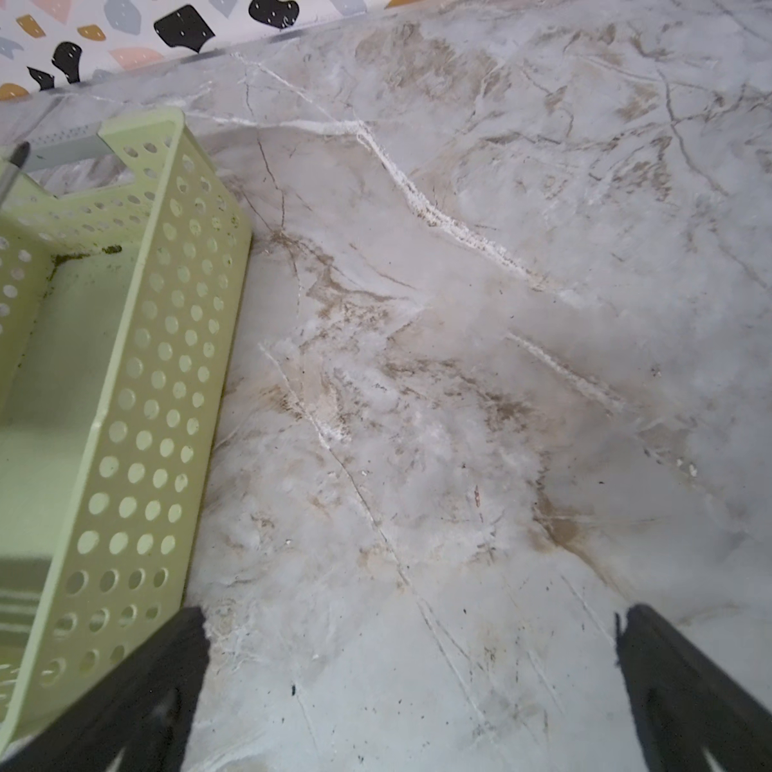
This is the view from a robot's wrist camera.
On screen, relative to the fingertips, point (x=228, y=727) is lower.
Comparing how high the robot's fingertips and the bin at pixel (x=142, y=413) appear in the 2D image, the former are lower.
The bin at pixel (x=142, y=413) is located 0.178 m from the end effector's fingertips.
